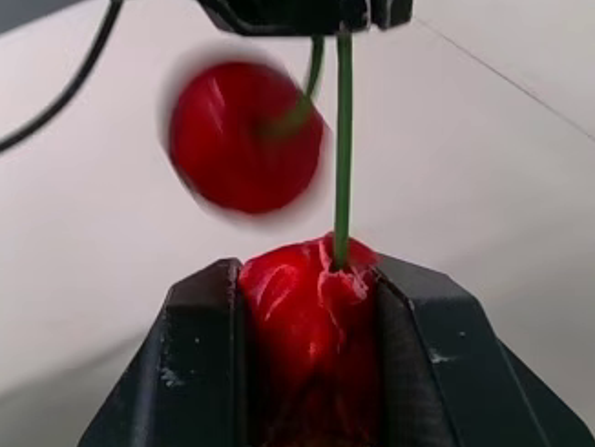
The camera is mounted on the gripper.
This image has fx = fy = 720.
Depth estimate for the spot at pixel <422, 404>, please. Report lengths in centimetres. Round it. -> approx. 7 cm
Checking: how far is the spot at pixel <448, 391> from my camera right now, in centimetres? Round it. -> approx. 7 cm
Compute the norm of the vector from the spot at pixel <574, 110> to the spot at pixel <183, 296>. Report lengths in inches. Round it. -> approx. 14 in
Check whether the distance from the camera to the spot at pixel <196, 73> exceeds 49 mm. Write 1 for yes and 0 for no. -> 1
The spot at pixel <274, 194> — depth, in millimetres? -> approx. 106 mm
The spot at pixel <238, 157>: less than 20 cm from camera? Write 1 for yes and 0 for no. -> 1
